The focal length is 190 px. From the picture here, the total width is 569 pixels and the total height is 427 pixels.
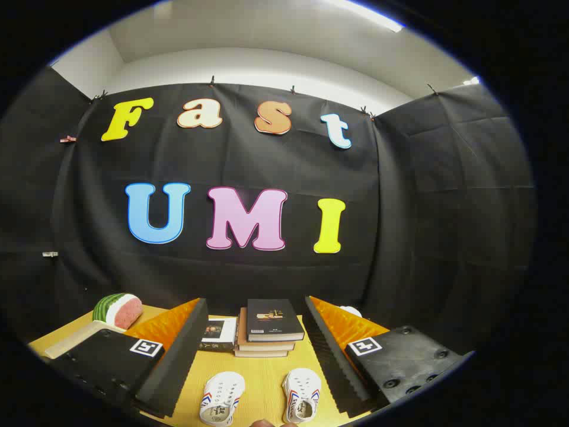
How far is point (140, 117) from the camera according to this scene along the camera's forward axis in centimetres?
68.5

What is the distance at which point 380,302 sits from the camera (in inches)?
38.81

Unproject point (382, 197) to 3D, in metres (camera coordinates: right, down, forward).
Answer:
(0.621, -0.117, 1.115)

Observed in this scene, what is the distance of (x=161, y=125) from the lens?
2.374 feet

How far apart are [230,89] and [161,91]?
1.322 ft

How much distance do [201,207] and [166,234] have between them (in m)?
0.222

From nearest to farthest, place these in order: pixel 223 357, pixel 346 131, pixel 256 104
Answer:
pixel 223 357
pixel 256 104
pixel 346 131

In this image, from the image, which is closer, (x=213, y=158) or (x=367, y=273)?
(x=213, y=158)

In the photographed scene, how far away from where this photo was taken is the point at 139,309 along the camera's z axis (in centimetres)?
51.9

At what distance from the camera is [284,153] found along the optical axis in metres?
0.904

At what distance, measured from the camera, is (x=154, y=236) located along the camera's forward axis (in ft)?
2.444

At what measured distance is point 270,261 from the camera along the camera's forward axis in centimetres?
89.0

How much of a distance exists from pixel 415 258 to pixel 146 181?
1.461m

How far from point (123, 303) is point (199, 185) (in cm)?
65.1

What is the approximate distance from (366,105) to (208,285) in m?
1.672

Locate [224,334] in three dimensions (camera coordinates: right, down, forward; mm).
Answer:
(-171, 425, 466)

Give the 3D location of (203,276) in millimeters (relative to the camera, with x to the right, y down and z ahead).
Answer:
(-372, 334, 801)

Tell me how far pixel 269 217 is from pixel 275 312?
477 millimetres

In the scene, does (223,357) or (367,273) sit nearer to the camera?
(223,357)

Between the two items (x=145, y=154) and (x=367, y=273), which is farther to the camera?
(x=367, y=273)

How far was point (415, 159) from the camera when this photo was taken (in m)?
0.934

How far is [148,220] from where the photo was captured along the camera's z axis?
73.4 centimetres

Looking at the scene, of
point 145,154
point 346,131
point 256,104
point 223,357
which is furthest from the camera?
point 346,131
